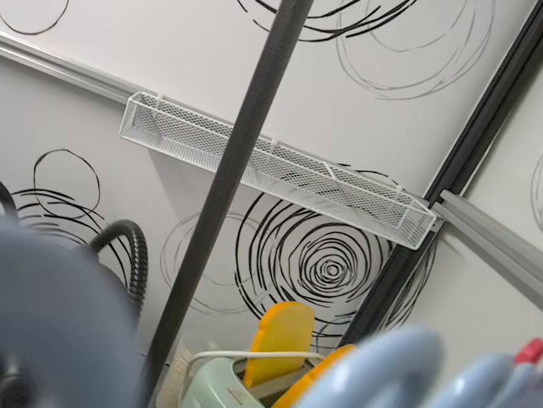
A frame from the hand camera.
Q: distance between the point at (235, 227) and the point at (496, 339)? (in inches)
About 14.8 inches.
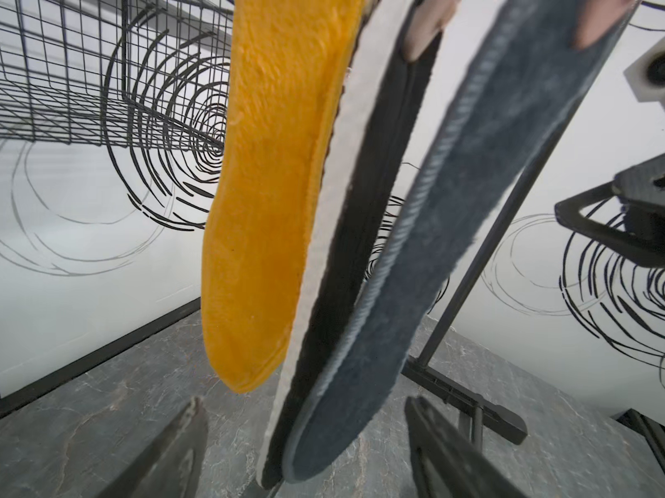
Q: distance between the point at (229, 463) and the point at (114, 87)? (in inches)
About 15.5 inches.
